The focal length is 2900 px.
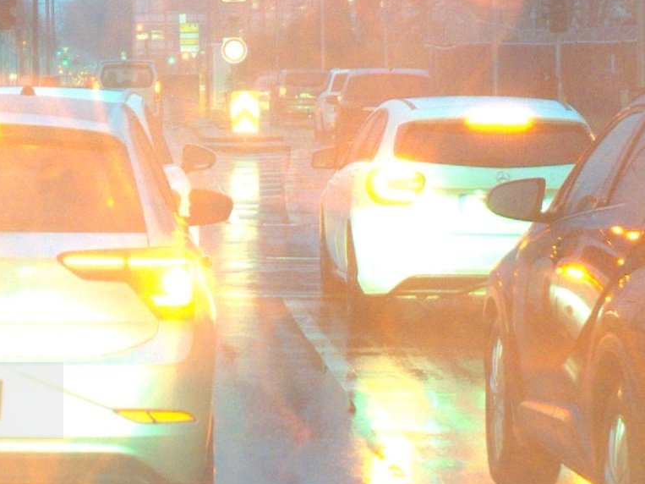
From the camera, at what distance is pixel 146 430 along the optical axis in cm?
878

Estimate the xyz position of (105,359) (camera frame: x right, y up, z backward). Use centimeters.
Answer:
(-66, -36, -887)

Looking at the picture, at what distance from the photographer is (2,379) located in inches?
348

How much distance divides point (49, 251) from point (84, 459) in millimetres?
637

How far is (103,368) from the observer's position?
29.1 ft

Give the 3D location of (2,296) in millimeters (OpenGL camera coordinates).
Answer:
(-978, -167, -8821)

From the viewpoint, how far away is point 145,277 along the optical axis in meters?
8.90

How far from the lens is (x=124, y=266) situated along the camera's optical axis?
8899 millimetres

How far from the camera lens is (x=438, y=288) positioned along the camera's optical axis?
57.5 ft

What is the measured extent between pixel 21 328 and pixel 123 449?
481 millimetres

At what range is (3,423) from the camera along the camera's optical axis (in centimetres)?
880

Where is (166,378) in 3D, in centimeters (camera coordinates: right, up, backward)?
(-48, -41, -884)

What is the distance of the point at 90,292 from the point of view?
29.0ft

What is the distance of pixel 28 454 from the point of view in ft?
28.8
